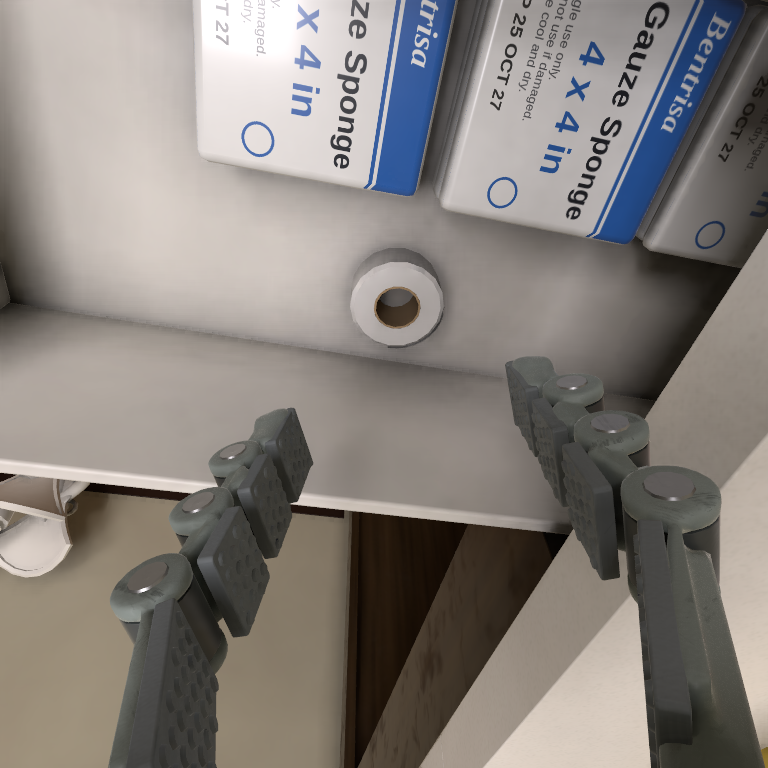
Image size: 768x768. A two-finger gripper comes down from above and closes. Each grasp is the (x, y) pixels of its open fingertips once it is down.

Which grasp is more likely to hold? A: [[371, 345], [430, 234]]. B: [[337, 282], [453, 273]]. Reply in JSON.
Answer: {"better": "B", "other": "blocked"}

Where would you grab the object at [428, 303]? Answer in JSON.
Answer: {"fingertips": [[323, 289], [466, 305]]}

